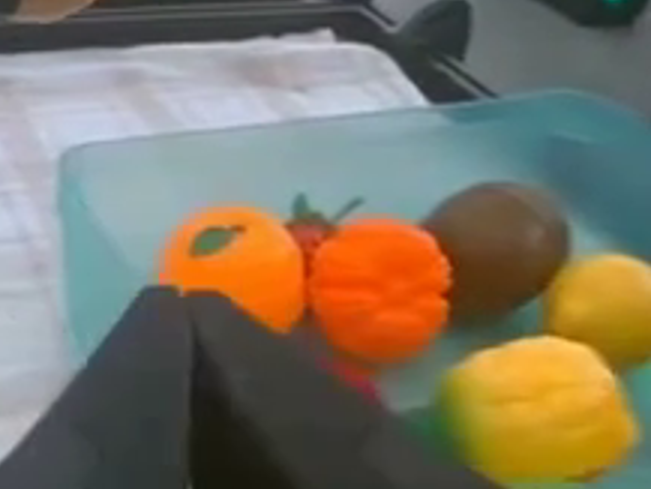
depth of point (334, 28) Approximately 66.6 centimetres.
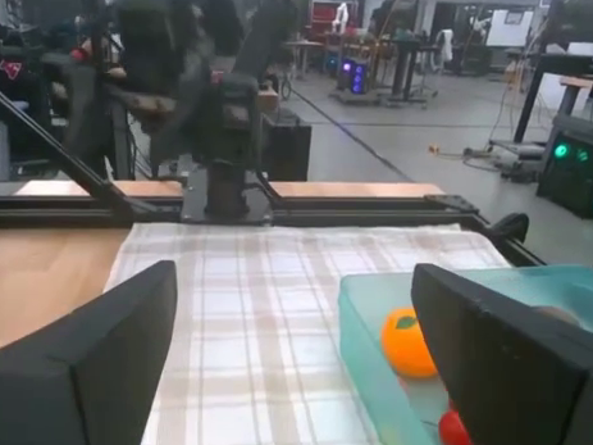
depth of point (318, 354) Approximately 37.1 centimetres.
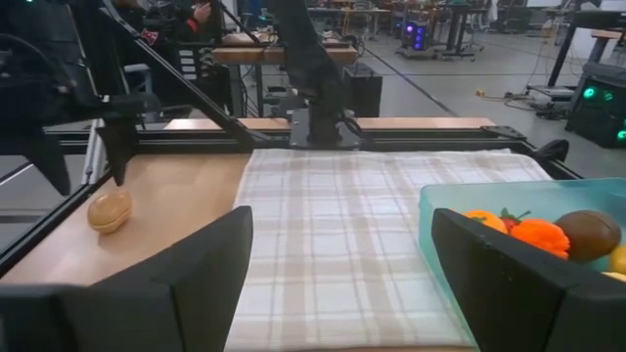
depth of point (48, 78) Approximately 28.9 centimetres.
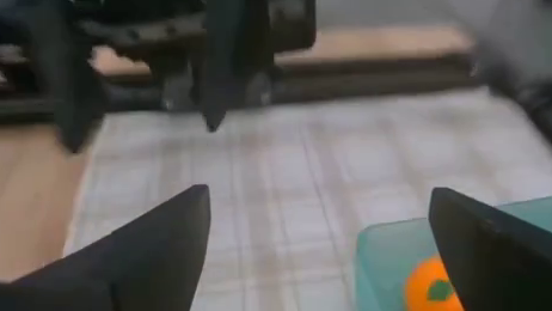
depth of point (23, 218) Approximately 34.8 centimetres.
